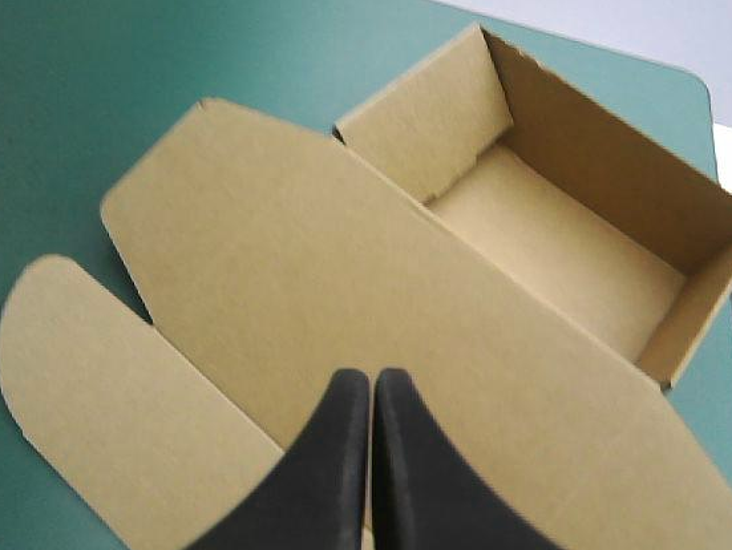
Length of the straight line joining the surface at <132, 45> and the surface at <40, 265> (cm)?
24.5 centimetres

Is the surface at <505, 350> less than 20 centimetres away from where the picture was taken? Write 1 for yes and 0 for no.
0

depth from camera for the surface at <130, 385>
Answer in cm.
42.9 centimetres

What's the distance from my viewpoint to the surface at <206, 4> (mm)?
647 millimetres

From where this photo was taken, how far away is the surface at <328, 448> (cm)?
9.1 centimetres

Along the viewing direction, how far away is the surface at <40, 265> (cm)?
46.6 centimetres

